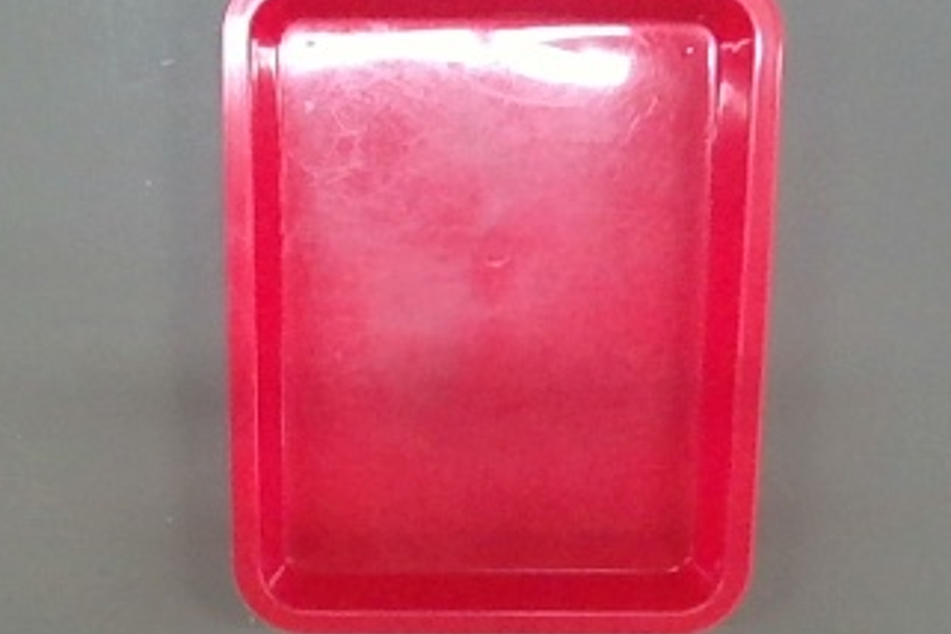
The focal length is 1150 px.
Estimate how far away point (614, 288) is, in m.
0.58
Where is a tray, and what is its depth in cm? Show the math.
Location: (502, 167)
Edges: (232, 297), (765, 297)
Apparent span = 765 - 232 = 533 px
Physical span: about 26.2 cm
Distance from the camera = focal length * physical span / apparent span = 1150 * 26.2 / 533 = 56.5 cm
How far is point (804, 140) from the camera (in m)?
0.57
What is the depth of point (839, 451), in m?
0.60
